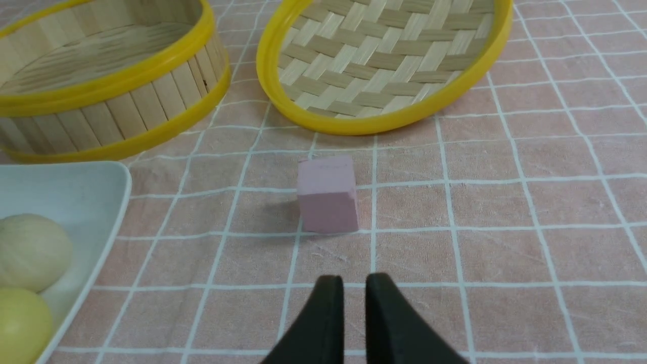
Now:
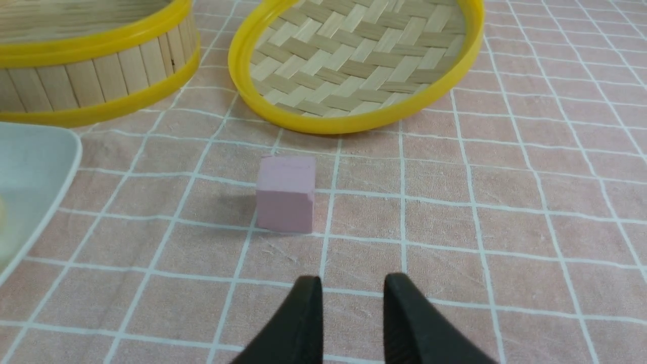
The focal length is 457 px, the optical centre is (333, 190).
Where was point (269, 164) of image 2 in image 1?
[307, 167]
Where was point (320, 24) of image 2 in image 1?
[343, 17]
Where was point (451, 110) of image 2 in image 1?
[487, 85]
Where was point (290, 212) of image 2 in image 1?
[334, 212]
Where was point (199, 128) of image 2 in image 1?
[238, 142]
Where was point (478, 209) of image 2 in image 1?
[528, 184]
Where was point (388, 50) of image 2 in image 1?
[415, 37]
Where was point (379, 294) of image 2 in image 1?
[435, 284]
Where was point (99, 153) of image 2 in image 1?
[148, 180]
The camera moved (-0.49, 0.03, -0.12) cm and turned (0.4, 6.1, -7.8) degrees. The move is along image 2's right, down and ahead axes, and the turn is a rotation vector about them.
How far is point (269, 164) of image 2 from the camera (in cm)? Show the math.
Match in image 1: (307, 167)
Lens distortion: small
Corrected for the turn = (307, 167) rotated by (-0.4, -6.1, 7.8) degrees = (261, 163)
Disparity in x = 261 - 269 = -8 px, too small to triangulate
Depth ~ 27.9 cm
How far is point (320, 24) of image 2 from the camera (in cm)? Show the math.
Match in image 1: (343, 17)
Lens distortion: small
Corrected for the turn = (343, 17) rotated by (-0.4, -6.1, 7.8) degrees = (318, 20)
Disparity in y = 20 - 24 = -4 px, too small to triangulate
Depth ~ 45.0 cm
